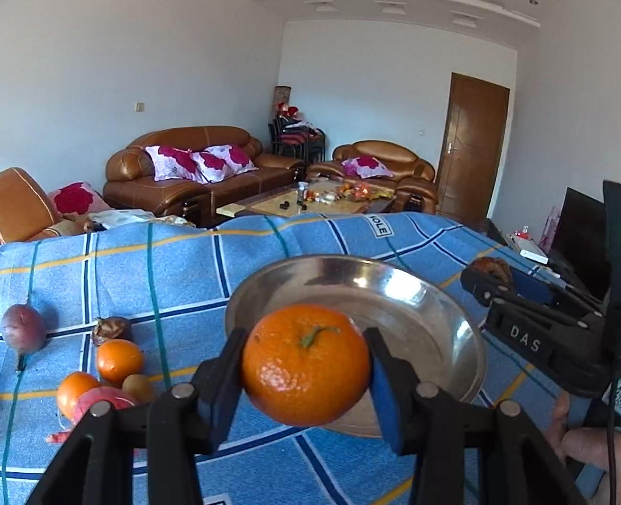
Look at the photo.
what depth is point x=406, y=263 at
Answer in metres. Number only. 0.39
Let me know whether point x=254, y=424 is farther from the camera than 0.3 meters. No.
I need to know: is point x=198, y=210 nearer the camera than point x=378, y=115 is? Yes.
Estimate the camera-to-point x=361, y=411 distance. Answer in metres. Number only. 0.19
